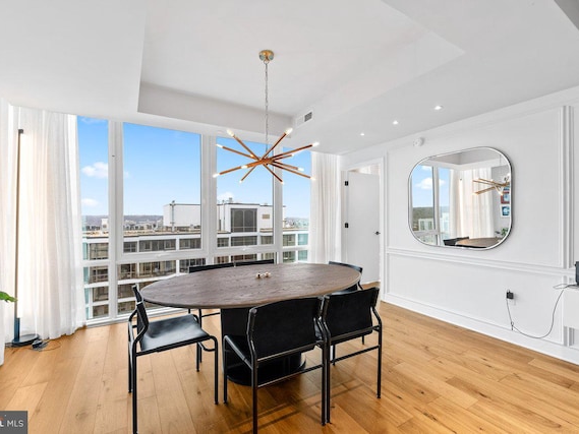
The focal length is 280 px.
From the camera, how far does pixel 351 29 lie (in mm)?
2201

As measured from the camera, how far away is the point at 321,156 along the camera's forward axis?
496 cm

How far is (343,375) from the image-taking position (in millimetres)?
2319

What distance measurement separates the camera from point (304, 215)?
4.94 meters

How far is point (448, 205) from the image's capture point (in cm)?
362

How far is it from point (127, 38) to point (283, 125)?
95.2 inches

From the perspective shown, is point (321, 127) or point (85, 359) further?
point (321, 127)

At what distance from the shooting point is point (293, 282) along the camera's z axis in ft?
7.57

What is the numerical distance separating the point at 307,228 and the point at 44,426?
391 centimetres

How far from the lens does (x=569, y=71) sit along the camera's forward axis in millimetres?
2247

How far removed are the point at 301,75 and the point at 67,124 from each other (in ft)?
8.61

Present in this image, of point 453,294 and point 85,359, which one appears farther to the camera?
point 453,294

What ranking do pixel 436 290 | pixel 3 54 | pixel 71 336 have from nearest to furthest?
pixel 3 54, pixel 71 336, pixel 436 290

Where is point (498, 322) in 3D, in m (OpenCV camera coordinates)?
(2.24, 1.14, 3.06)

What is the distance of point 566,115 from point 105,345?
493cm

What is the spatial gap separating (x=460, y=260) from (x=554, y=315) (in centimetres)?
94

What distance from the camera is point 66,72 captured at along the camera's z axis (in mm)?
2177

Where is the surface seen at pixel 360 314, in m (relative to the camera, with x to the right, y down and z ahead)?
(0.51, 0.71, 2.03)

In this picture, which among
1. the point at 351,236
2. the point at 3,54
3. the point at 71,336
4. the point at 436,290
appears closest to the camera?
the point at 3,54

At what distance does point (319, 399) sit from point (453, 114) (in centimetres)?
316

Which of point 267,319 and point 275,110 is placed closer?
point 267,319

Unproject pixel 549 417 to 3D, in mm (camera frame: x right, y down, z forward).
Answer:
(1698, 1310, 1866)

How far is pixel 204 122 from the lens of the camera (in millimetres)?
3429
